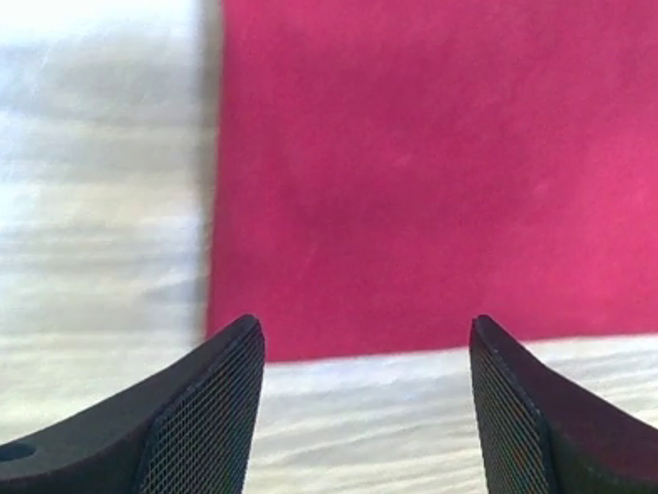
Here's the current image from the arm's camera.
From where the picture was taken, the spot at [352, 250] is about 237mm away.
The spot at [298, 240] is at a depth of 230mm.
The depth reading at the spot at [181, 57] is 202mm.
